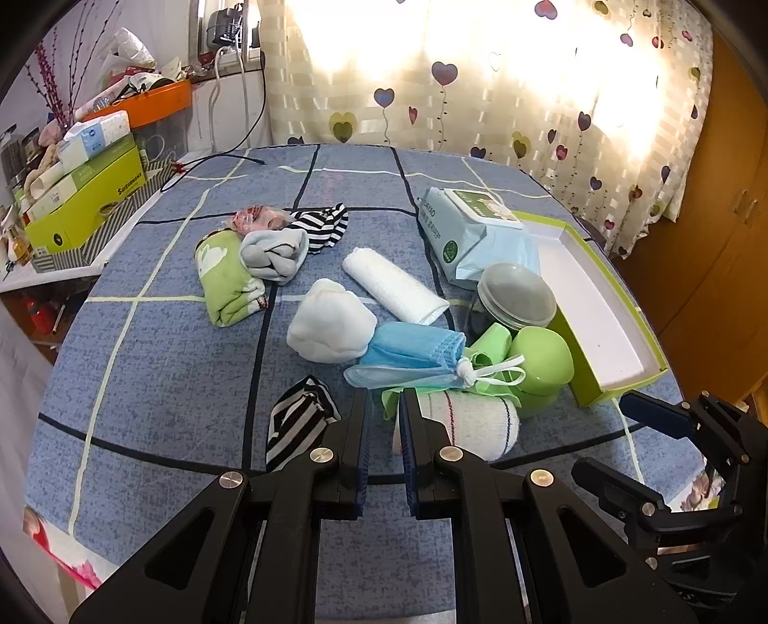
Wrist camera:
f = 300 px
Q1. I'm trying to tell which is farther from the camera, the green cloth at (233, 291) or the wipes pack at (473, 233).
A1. the wipes pack

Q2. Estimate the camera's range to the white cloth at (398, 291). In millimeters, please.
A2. I'd estimate 258 millimeters.

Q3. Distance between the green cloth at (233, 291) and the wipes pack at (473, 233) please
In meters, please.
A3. Looks like 0.23 meters.

